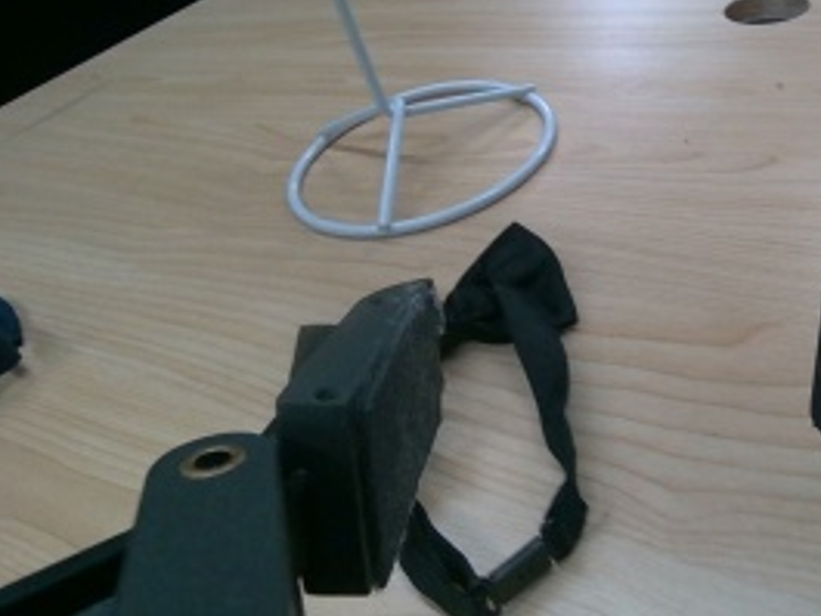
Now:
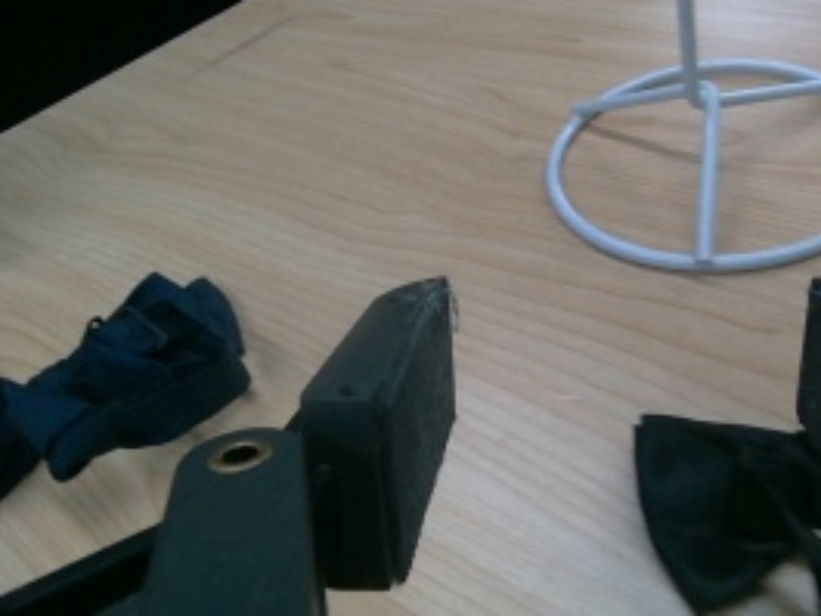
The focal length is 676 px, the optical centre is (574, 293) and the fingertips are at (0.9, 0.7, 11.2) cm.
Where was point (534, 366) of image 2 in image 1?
[251, 317]
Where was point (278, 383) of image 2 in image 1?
[48, 360]
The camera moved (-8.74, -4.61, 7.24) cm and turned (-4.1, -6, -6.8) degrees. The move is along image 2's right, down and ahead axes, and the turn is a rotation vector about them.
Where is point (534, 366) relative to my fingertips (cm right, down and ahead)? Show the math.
In image 1: (251, 317)
Lens distortion: small
Without the rotation = (251, 317) rotated by (4.1, 6, 6.8) degrees = (336, 236)
Parallax in x = 336 − 534 = -198 px
Pixels from centre = 336 − 574 = -238 px
Depth = (focal length × move right − pixels from centre × move ahead) ÷ parallax = (676 × (-8.74) − (-238) × 7.24) ÷ (-198) = (-5908.24 − (-1723.12)) ÷ (-198) = -4185.12 ÷ (-198) = 21.1 cm
Right of the camera = (x − centre x) × depth ÷ focal length = (534 − 574) × 21.1 ÷ 676 = -1.2 cm
Down from the camera = (y − centre y) × depth ÷ focal length = (366 − 293) × 21.1 ÷ 676 = 2.3 cm
Offset = (right, down, depth) − fingertips = (-1.2, 2.3, 21.1) − (0.9, 0.7, 11.2) = (-2.1, 1.6, 9.9) cm
Is that point where the fingertips would close? no
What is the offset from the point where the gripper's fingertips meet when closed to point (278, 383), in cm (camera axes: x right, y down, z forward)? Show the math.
In image 1: (48, 360)
Lens distortion: small
Without the rotation = (48, 360) rotated by (4.1, 6, 6.8) degrees = (153, 254)
Parallax in y = 254 − 383 = -129 px
Pixels from centre = 254 − 293 = -39 px
Depth = (focal length × move down − pixels from centre × move ahead) ÷ parallax = (676 × (-4.61) − (-39) × 7.24) ÷ (-129) = (-3116.36 − (-282.36)) ÷ (-129) = -2834 ÷ (-129) = 22.0 cm
Right of the camera = (x − centre x) × depth ÷ focal length = (278 − 574) × 22.0 ÷ 676 = -9.6 cm
Down from the camera = (y − centre y) × depth ÷ focal length = (383 − 293) × 22.0 ÷ 676 = 2.9 cm
Offset = (right, down, depth) − fingertips = (-9.6, 2.9, 22.0) − (0.9, 0.7, 11.2) = (-10.5, 2.2, 10.8) cm
Is that point where the fingertips would close? no
